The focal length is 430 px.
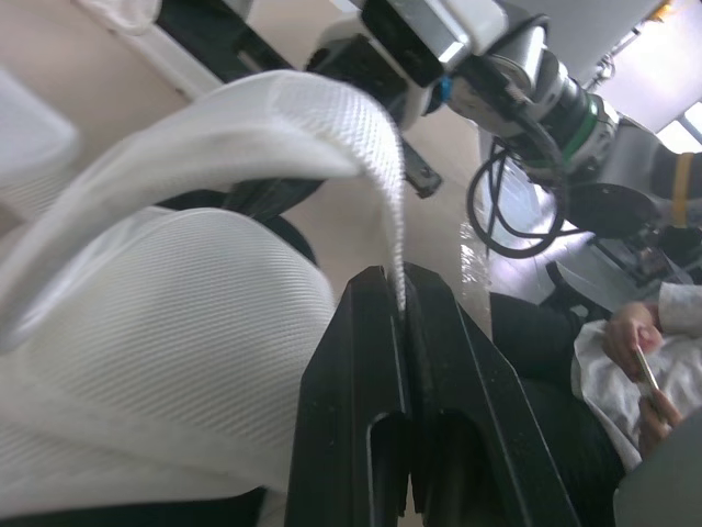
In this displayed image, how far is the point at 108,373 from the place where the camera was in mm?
77

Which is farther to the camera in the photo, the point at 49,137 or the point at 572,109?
the point at 572,109

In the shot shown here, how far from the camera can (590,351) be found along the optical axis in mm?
903

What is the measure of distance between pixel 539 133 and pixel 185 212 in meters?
0.165

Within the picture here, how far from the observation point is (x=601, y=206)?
1.018ft

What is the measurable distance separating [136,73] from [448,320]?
270mm

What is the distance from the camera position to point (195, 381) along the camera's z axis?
80mm

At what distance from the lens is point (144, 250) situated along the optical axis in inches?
4.00

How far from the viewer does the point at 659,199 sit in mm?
287

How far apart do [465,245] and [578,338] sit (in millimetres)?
710

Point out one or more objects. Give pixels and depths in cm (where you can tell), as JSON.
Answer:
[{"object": "white slipper", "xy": [165, 331], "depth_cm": 8.4}, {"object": "white mesh strap", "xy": [369, 153]}]

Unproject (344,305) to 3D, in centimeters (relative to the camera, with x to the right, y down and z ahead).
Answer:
(-0.2, 0.8, 7.5)

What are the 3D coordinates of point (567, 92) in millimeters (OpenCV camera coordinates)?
(132, -103, 270)

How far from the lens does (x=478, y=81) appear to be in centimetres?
18.0

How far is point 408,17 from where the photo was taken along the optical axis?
152 mm

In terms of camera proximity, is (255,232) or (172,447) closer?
(172,447)

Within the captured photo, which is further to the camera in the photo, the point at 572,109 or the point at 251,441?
the point at 572,109

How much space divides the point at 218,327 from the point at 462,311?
50mm
